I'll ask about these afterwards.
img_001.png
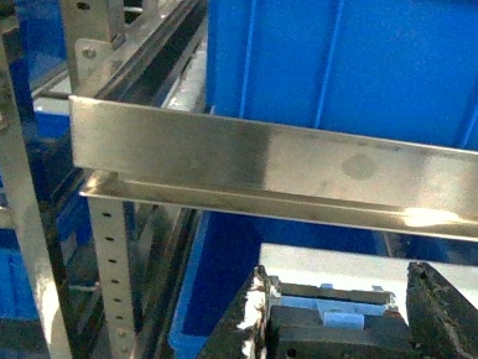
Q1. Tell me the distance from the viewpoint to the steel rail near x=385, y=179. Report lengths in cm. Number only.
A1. 43.8

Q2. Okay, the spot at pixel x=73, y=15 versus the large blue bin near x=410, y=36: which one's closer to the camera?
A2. large blue bin near x=410, y=36

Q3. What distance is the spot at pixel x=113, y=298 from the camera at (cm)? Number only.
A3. 82.8

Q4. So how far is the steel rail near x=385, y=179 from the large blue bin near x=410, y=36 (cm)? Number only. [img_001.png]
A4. 12.6

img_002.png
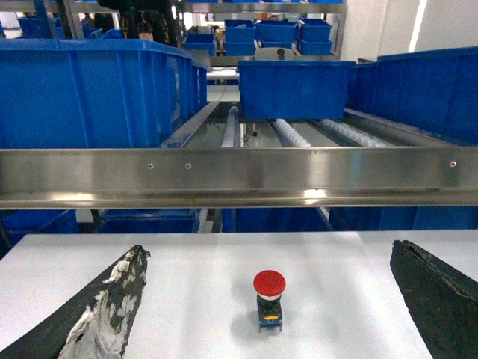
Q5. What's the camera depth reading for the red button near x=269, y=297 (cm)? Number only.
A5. 34.9

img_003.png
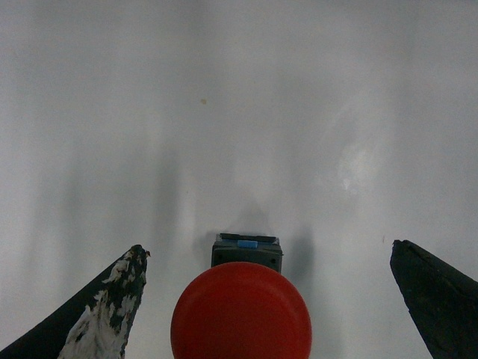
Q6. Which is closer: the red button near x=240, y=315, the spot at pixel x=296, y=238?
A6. red button near x=240, y=315

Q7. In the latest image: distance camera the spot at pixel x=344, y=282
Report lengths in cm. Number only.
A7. 15.0

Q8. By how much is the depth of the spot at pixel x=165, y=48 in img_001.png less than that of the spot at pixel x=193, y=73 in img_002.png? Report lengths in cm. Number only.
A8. 31.7

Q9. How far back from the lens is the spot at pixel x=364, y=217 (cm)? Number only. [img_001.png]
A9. 47.0

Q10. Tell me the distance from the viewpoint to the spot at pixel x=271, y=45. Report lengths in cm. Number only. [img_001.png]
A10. 39.5

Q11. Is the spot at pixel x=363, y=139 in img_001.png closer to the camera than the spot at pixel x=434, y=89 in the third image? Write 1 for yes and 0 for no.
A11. 0

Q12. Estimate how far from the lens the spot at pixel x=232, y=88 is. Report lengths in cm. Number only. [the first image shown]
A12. 42.0

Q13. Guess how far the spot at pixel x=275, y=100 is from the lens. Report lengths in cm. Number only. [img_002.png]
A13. 92.8

